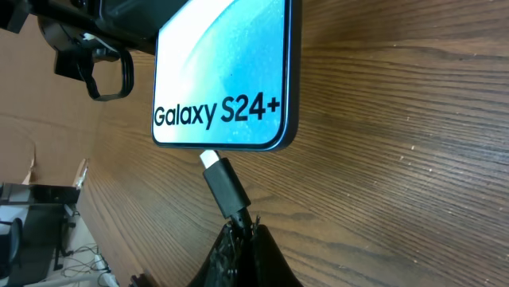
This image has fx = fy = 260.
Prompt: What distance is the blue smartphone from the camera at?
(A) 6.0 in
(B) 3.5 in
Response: B

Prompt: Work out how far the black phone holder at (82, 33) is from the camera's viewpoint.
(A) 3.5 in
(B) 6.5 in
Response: B

